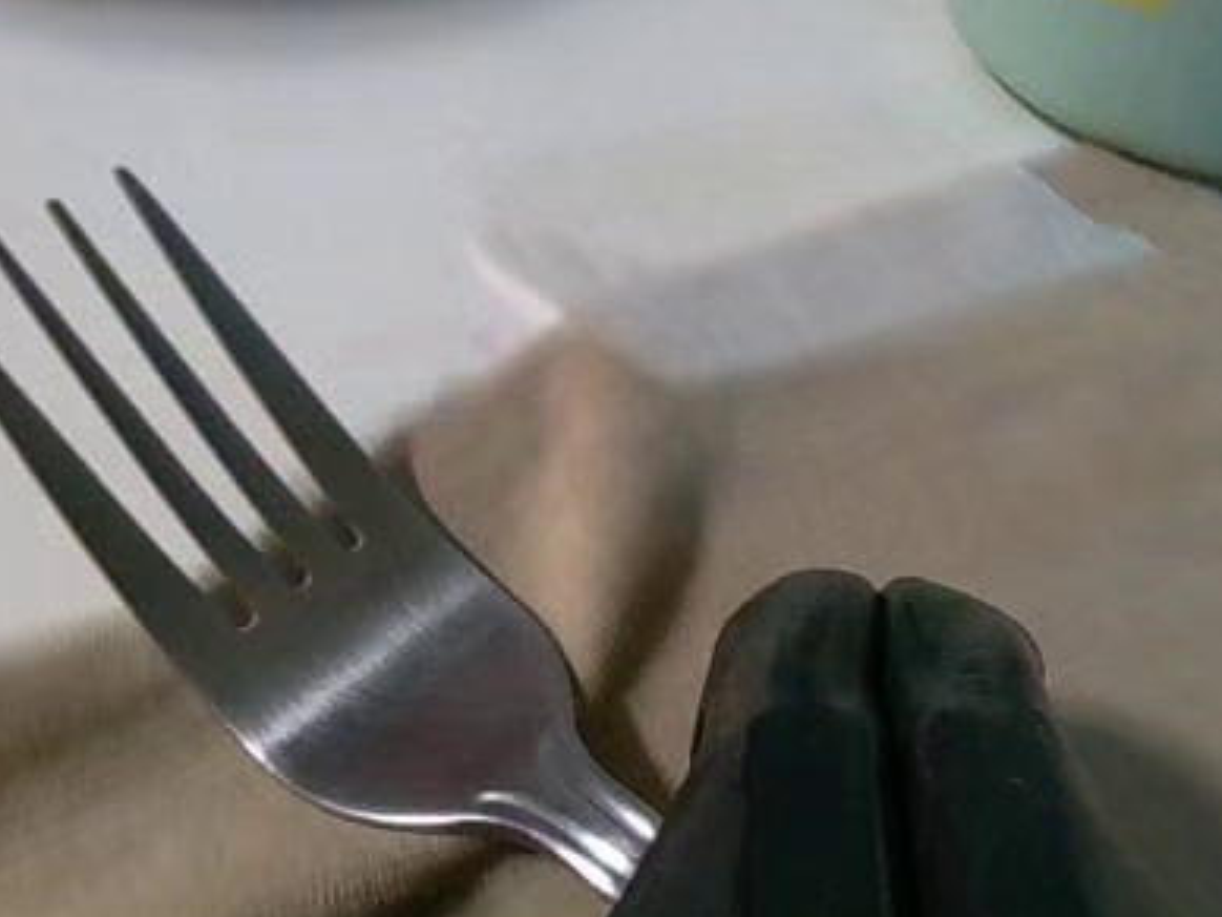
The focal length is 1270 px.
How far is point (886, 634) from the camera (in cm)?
9.4
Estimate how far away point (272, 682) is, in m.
0.11
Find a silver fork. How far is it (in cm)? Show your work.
Location: (385, 679)
Edges: (178, 666), (390, 473)
Size in the image = sqrt((390 - 178)^2 + (666 - 473)^2) = 287 px
True size: about 2.6 cm
Distance from the camera = focal length * true size / size in the image = 1270 * 2.6 / 287 = 11.5 cm
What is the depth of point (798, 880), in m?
0.06
